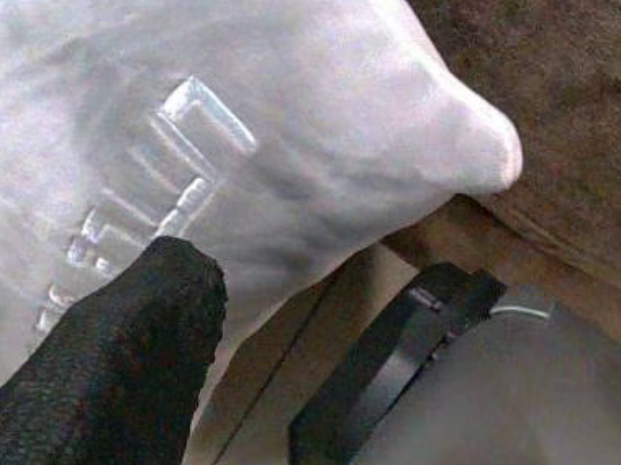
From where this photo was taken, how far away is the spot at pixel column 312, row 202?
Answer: It's 0.181 metres away.
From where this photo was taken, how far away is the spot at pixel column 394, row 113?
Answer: It's 0.161 metres away.
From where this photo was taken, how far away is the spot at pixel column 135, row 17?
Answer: It's 0.179 metres away.
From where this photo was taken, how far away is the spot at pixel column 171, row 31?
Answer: It's 0.176 metres away.
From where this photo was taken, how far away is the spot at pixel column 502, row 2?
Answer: It's 0.219 metres away.
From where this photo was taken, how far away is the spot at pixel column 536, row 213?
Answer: It's 0.291 metres away.
